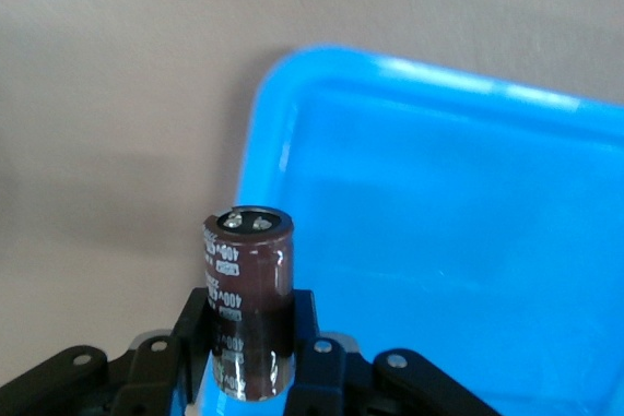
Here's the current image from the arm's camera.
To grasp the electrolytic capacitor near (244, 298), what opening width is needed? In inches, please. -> 1.1 in
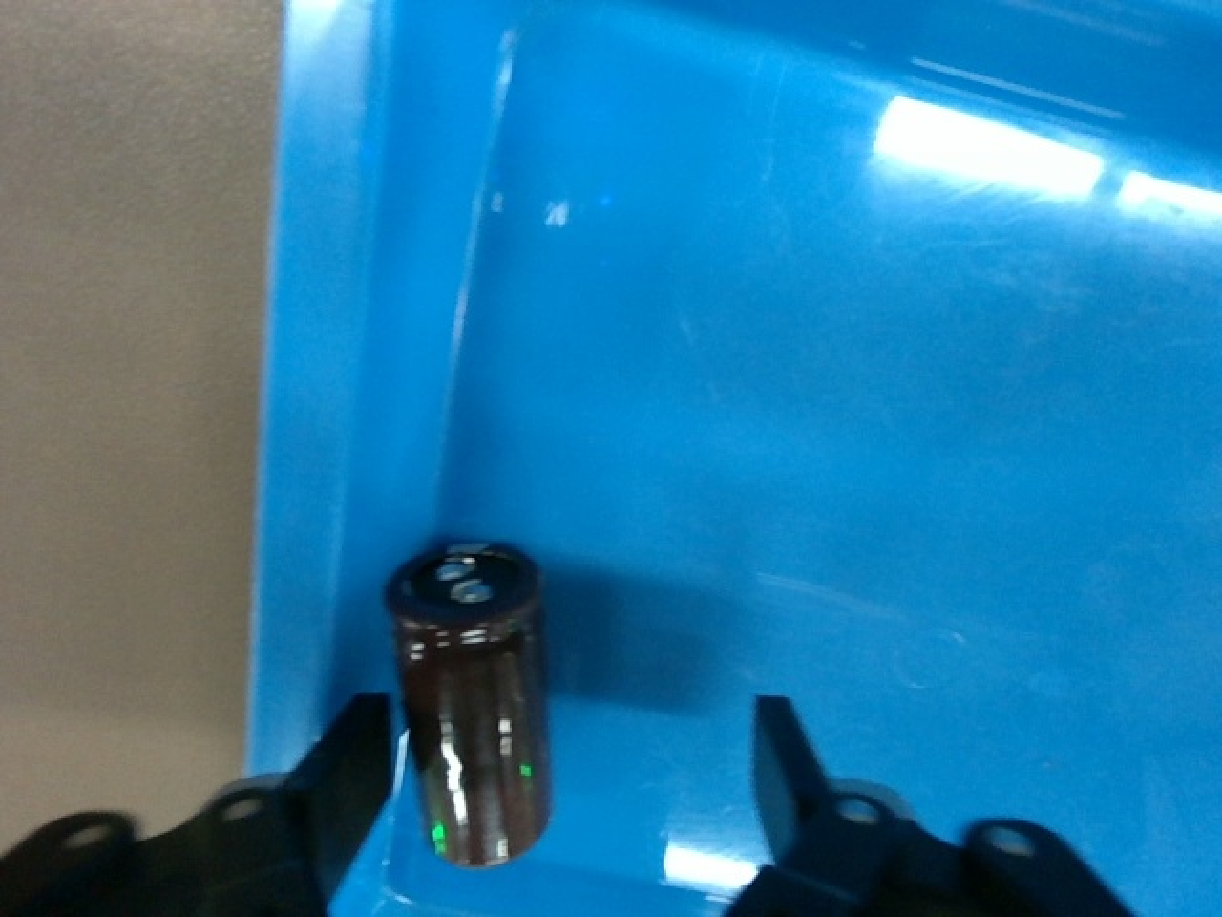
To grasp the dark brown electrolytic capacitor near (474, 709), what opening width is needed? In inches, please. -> 1.1 in
